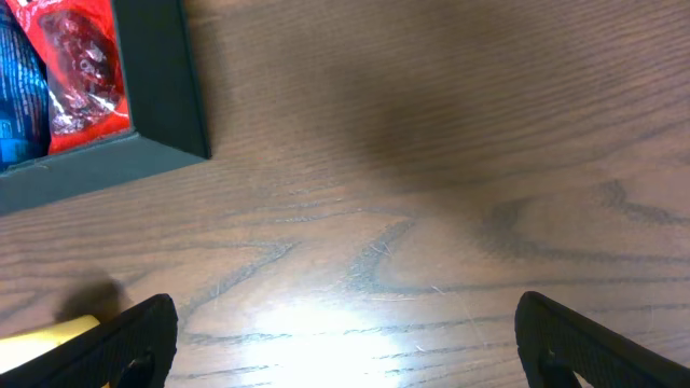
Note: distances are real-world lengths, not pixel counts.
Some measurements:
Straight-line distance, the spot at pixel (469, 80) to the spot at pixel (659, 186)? about 13.9 centimeters
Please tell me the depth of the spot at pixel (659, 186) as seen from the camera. about 22.3 centimeters
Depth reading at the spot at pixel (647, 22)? about 23.3 centimeters
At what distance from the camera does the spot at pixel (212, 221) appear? about 25.3 centimeters
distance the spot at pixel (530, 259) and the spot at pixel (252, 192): about 19.4 centimeters
